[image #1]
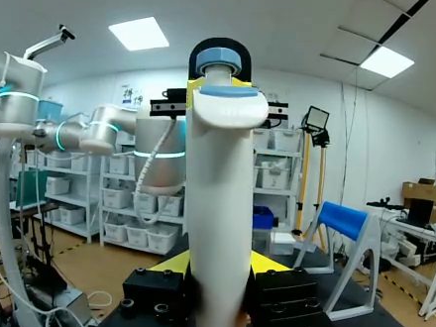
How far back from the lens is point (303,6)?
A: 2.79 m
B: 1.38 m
B: 1.38 m
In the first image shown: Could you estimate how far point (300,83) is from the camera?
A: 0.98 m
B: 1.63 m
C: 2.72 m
C: 2.72 m
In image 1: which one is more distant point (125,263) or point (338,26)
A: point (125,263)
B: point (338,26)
A: point (125,263)
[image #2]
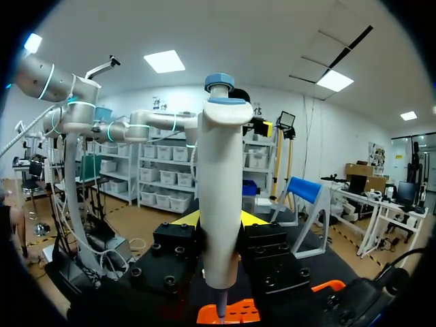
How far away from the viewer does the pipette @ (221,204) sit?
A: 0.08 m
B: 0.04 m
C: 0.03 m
A: 0.08 m
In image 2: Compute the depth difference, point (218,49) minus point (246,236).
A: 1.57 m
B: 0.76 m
A: 1.57 m
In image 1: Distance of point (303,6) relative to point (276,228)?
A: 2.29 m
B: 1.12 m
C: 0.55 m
A: 2.29 m
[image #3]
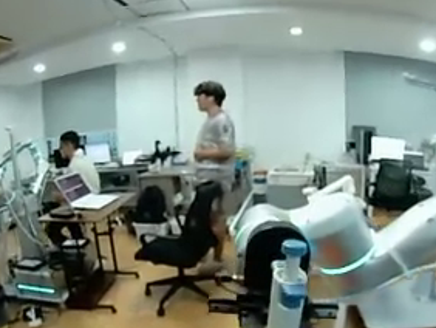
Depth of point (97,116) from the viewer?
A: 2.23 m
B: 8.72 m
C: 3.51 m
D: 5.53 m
D: 5.53 m
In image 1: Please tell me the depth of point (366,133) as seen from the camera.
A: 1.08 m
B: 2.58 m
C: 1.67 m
B: 2.58 m
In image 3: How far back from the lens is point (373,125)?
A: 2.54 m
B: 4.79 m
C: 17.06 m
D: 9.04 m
B: 4.79 m
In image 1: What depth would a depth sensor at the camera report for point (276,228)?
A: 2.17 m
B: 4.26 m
A: 2.17 m
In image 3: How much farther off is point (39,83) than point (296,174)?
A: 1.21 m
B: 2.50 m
B: 2.50 m
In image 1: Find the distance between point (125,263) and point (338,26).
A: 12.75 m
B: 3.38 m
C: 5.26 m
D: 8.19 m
B: 3.38 m
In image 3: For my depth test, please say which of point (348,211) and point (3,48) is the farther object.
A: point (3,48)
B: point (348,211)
A: point (3,48)
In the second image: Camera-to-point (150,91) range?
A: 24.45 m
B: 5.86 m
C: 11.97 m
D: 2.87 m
D: 2.87 m
